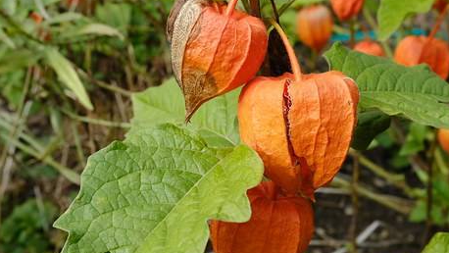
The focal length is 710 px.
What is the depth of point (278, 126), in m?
0.26
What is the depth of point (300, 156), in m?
0.26
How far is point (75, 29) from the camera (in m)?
0.61
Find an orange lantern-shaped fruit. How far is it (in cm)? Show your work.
Position in the image: (299, 125)
Opposite edges: (278, 26), (305, 195)
Apparent size = √((305 − 278)² + (195 − 26)²) = 171 px
Real size ≈ 6.2 cm
Distance from the camera = focal length × real size / apparent size = 710 × 6.2 / 171 = 25.7 cm
